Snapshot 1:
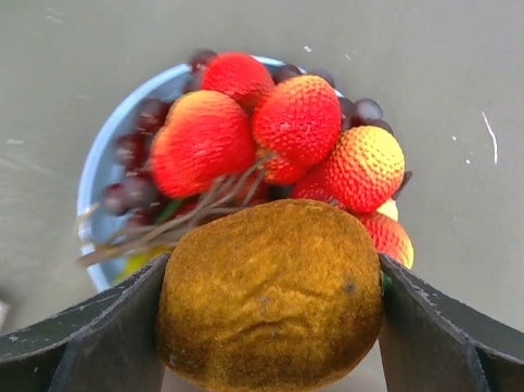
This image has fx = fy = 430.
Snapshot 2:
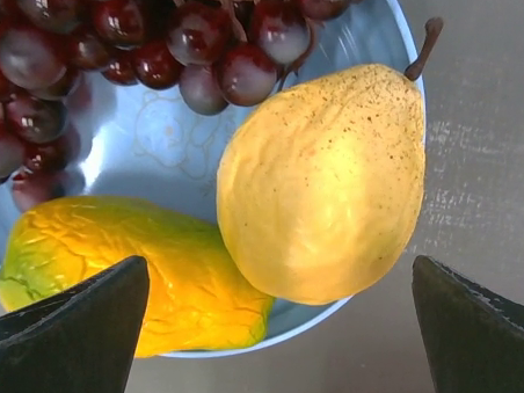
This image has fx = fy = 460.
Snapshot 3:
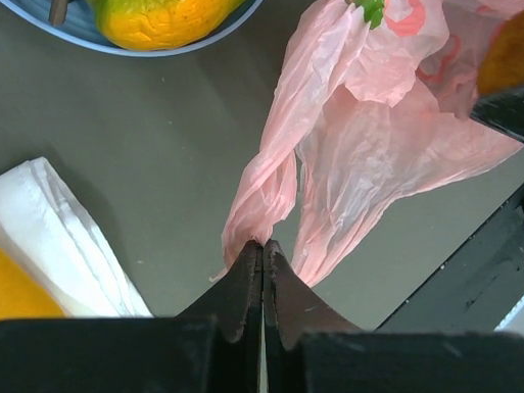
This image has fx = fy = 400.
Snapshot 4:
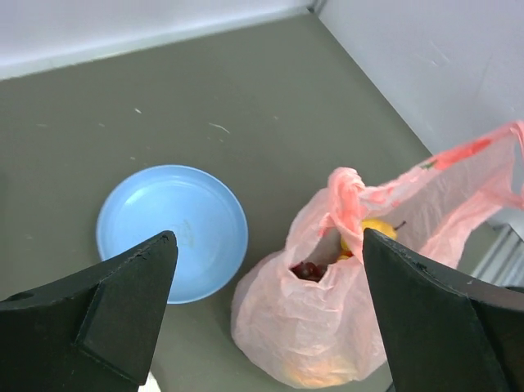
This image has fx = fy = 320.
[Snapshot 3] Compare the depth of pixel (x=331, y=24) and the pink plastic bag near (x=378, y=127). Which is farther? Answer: pink plastic bag near (x=378, y=127)
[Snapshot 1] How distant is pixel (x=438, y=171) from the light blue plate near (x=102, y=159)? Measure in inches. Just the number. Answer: 9.3
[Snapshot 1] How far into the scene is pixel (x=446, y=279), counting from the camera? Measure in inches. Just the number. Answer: 12.5
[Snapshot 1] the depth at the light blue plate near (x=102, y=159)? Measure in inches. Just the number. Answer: 10.3
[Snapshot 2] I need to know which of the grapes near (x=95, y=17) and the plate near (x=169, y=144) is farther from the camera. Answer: plate
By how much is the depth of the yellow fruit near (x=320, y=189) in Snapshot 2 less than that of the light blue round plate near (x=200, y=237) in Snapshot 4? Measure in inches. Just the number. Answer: 13.3
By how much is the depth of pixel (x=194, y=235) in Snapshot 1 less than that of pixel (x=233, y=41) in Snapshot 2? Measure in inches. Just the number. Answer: 1.4
